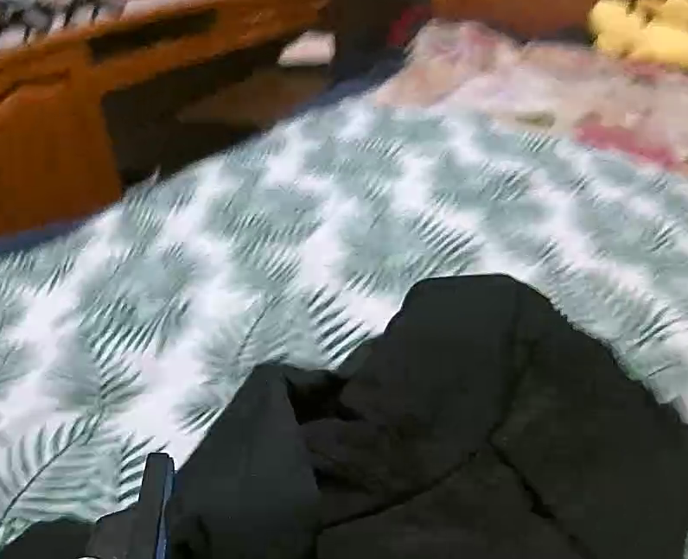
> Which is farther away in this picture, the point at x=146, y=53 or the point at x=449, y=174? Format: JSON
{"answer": "point at x=146, y=53"}
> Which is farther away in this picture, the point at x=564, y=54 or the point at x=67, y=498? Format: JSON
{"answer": "point at x=564, y=54"}
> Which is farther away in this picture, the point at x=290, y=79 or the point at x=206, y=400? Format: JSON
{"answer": "point at x=290, y=79"}
